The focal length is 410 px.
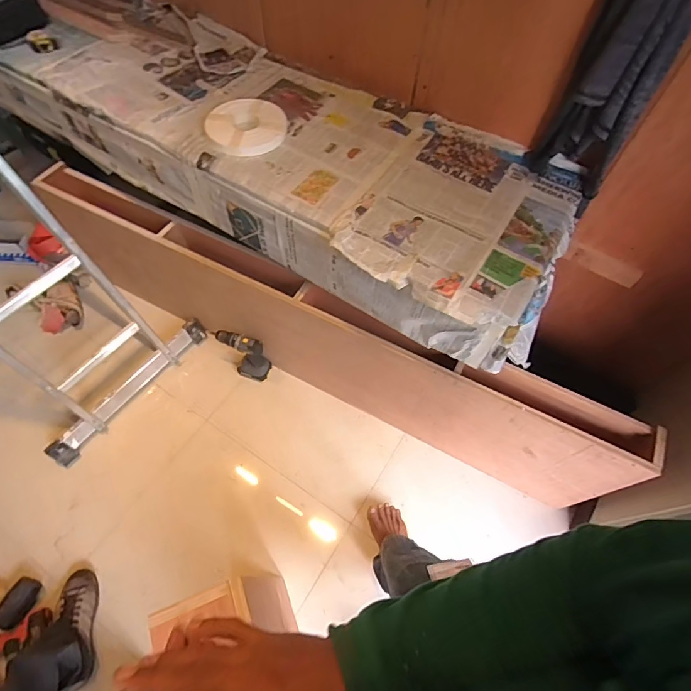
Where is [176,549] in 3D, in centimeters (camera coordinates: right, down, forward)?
(-49.9, 60.3, 122.6)

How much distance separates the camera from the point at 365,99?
1059mm

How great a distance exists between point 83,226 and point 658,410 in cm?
206.0

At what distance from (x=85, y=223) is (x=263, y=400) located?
0.794m

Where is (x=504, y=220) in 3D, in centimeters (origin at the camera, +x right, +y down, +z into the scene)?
(33.2, -26.0, 86.4)

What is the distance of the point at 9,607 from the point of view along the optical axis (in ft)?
3.594

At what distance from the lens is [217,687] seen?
12.44 inches

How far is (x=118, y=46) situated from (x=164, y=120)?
14.67 inches

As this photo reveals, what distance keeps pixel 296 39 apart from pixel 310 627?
1.572 metres

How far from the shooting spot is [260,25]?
1133mm

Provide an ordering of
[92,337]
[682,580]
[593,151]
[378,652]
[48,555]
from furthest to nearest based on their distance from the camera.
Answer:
[92,337] → [48,555] → [593,151] → [378,652] → [682,580]

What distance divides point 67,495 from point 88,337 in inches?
22.91

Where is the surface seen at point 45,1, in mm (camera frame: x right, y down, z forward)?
(-816, -935, 1127)

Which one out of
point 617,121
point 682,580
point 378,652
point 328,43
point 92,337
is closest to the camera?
point 682,580

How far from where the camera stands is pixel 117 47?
1.123m

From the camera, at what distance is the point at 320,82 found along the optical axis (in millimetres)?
1105

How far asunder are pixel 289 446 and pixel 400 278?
0.786 m

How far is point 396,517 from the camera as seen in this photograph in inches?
48.30

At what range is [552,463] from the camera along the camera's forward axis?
108.5 centimetres

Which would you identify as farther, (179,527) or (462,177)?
(179,527)

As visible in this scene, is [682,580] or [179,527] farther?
[179,527]

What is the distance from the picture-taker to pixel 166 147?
3.159ft

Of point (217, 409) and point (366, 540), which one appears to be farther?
point (217, 409)
